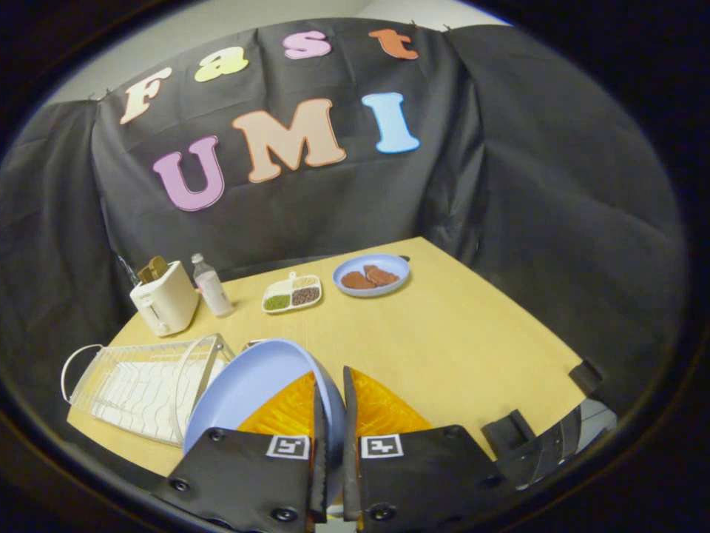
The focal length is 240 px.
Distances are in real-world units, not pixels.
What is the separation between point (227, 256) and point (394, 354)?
77.8cm

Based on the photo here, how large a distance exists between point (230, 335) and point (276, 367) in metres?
0.394

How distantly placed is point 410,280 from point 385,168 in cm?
48.9

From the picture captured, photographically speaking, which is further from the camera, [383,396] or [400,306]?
[400,306]

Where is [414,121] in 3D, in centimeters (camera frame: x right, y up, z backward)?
(23.2, 62.0, -72.6)

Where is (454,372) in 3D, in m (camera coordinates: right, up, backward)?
(0.164, -0.193, -0.332)

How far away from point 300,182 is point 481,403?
2.828ft

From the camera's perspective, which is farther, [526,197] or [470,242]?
[470,242]

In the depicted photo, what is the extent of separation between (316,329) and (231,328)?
0.752 ft

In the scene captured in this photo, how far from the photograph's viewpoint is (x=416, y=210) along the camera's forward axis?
2.777 ft

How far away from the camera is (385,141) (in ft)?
2.488

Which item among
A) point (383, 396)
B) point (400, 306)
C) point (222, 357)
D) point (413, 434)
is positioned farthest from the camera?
point (400, 306)

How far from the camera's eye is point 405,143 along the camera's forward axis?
0.767m

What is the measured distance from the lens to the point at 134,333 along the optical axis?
0.534 m

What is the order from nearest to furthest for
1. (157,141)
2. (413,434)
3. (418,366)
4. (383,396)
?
(413,434) → (383,396) → (418,366) → (157,141)

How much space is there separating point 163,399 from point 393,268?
0.669 meters

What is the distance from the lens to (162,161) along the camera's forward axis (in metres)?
0.634

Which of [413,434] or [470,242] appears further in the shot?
[470,242]

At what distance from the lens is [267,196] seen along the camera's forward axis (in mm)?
794

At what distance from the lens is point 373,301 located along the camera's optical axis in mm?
545

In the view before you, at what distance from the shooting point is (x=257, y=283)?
0.716 m

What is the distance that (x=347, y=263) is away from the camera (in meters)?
0.692

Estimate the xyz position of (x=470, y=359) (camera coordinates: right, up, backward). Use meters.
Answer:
(0.199, -0.176, -0.348)
